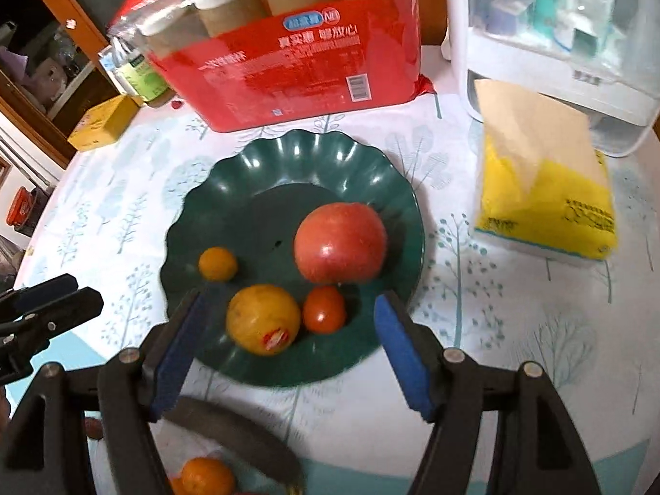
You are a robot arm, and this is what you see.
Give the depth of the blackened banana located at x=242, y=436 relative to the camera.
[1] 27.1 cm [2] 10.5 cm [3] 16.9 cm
[3] 16.9 cm
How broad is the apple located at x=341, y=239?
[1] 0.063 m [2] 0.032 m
[1] 0.063 m
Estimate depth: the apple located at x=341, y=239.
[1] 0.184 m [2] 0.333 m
[1] 0.184 m
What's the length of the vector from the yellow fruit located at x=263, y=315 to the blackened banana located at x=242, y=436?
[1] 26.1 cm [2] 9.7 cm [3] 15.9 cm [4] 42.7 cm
[2] 9.7 cm
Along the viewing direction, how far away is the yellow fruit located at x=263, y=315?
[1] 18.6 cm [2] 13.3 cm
[1] 18.6 cm
